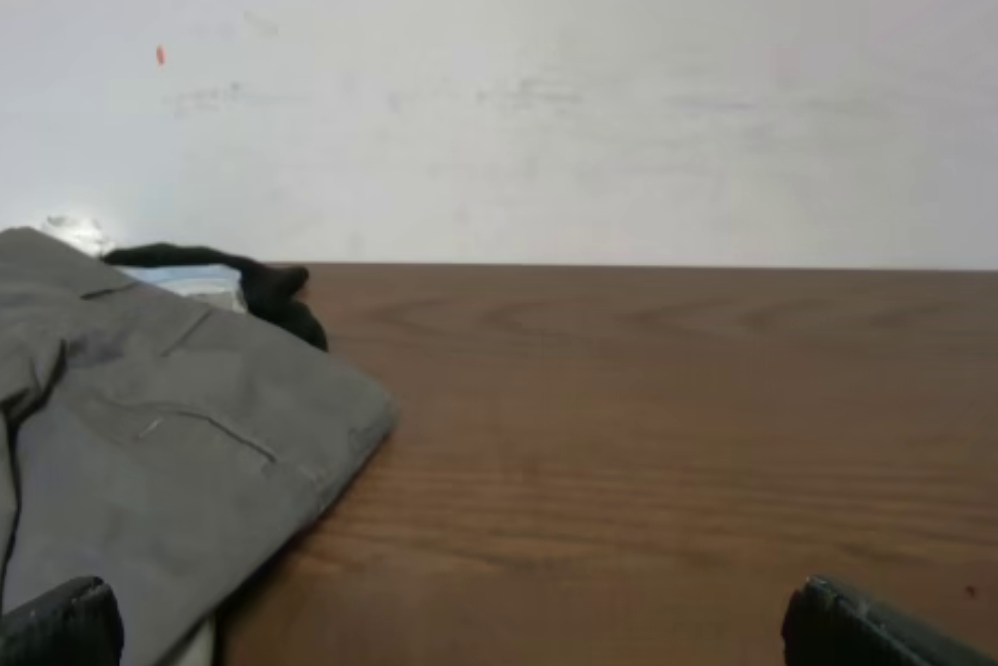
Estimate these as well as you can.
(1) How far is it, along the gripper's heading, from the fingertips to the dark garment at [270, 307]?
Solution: 38 cm along the approach axis.
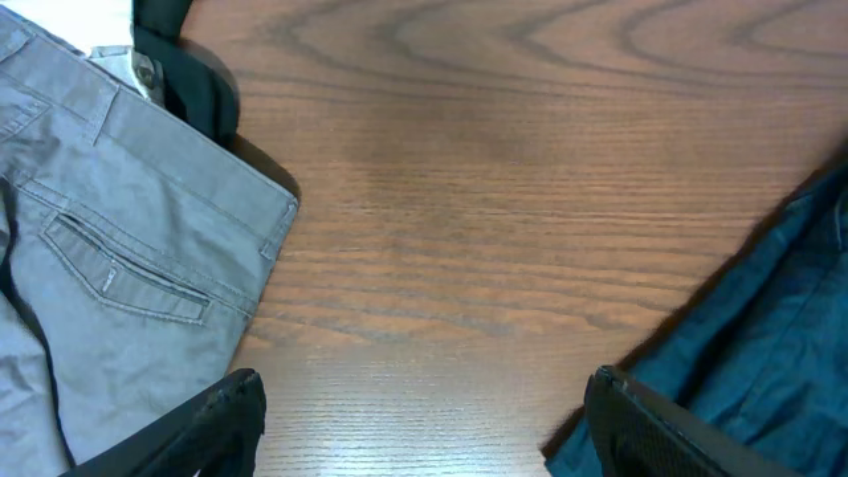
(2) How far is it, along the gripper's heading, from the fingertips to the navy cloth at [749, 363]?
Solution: 18 cm along the approach axis.
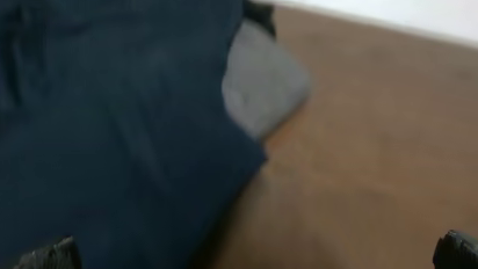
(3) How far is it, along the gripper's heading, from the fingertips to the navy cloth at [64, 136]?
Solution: 13 cm along the approach axis.
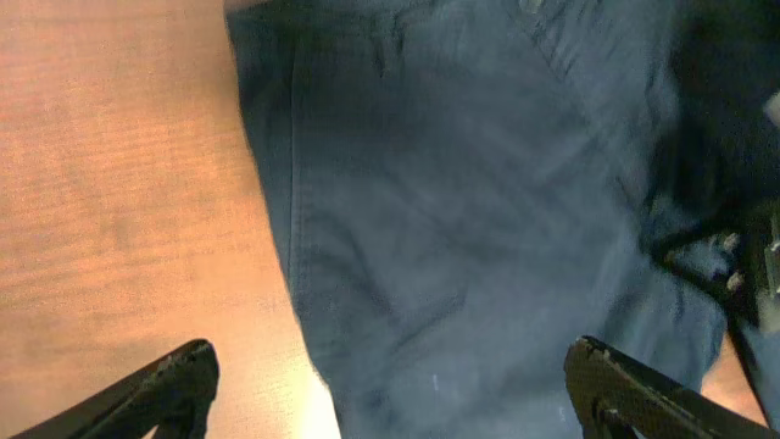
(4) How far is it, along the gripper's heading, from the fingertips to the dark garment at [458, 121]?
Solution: 21 cm along the approach axis.
